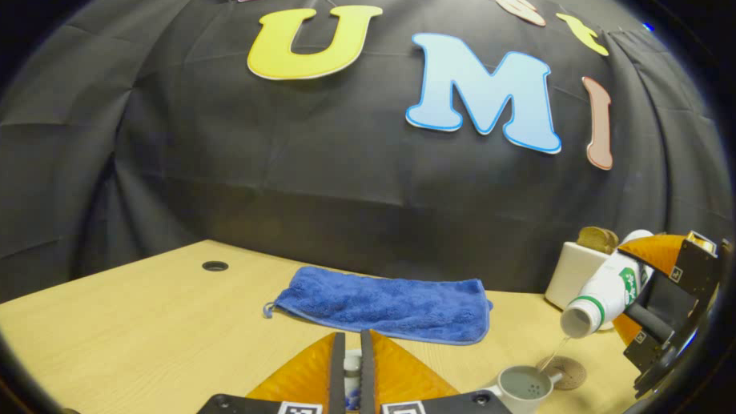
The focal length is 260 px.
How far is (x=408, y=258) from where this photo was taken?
0.64 m

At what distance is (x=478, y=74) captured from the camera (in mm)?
576

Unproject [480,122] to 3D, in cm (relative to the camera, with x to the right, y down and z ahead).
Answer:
(28.6, -24.4, 58.0)

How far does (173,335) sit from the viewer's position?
23.0 cm

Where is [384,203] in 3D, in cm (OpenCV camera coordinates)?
(3.8, -0.9, 62.2)

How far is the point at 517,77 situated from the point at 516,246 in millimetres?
538

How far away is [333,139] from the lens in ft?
2.07

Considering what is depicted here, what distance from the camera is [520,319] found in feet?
1.46

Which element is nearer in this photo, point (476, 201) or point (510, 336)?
point (510, 336)

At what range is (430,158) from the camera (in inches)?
23.79

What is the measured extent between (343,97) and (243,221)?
47.1 centimetres

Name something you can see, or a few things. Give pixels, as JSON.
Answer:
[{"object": "small white lid", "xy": [352, 366]}]

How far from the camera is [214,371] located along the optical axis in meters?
0.20

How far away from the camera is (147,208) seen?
567mm

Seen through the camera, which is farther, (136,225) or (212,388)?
(136,225)

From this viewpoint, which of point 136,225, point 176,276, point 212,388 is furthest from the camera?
point 136,225

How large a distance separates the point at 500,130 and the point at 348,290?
56.0 centimetres

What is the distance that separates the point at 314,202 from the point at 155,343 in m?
0.51
